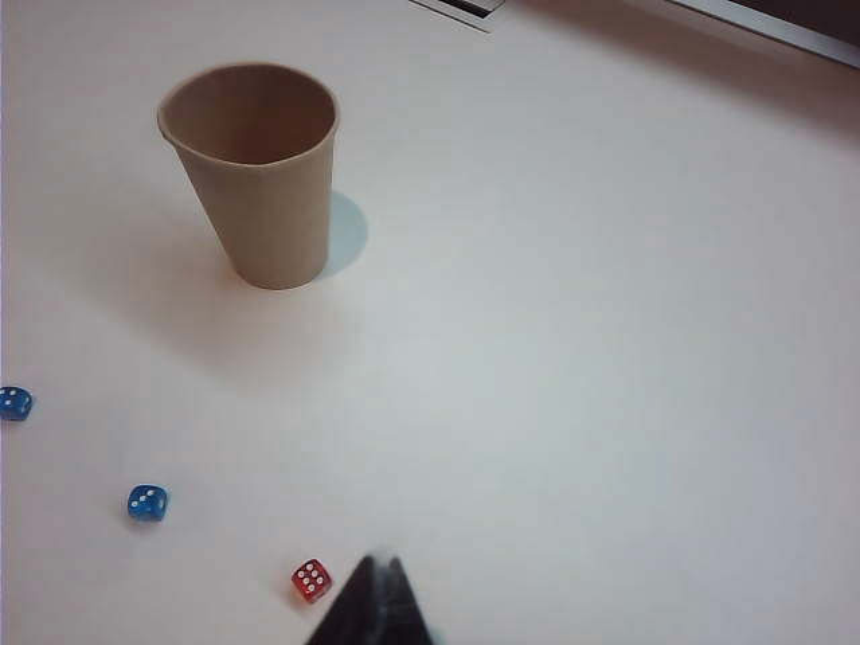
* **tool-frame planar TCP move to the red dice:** 0.041 m left and 0.127 m down
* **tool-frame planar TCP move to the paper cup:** 0.069 m left and 0.001 m up
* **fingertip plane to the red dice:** 0.086 m
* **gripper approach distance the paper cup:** 0.185 m
